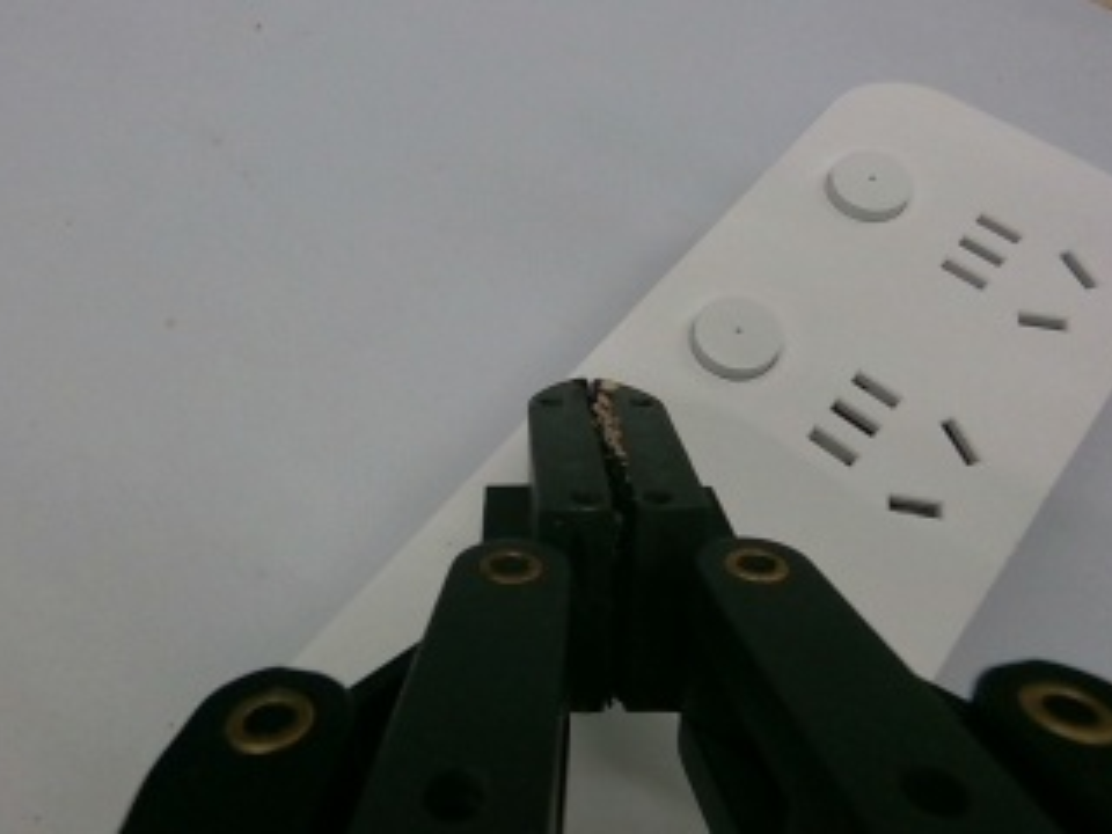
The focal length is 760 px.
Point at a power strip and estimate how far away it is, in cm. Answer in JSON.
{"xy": [884, 338], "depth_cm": 12.5}
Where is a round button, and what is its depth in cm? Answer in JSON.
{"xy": [870, 185], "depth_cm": 13.7}
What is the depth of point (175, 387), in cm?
16.0
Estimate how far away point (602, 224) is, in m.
0.18
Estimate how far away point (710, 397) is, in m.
0.12
